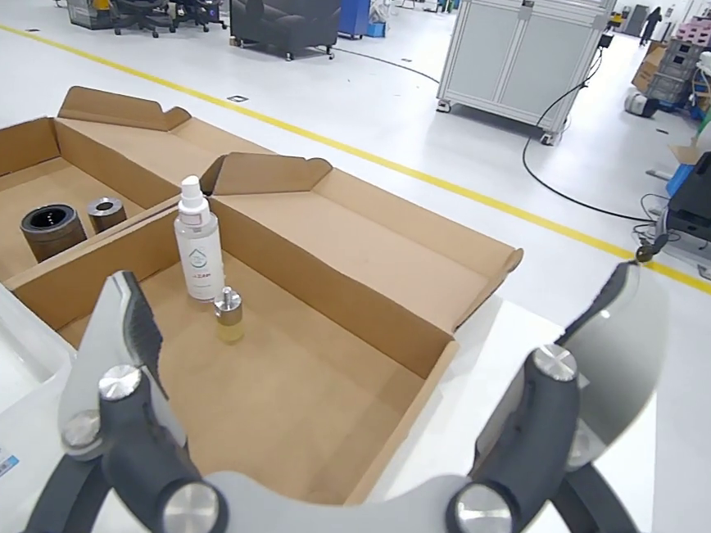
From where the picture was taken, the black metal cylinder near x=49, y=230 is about 38.3 cm away.
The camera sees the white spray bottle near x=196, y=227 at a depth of 36.9 cm.
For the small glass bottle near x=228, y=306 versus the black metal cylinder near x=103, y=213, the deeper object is the black metal cylinder.
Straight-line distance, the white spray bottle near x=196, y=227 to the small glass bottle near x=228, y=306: 8.1 cm.
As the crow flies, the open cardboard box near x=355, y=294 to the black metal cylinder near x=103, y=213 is 30.5 cm.
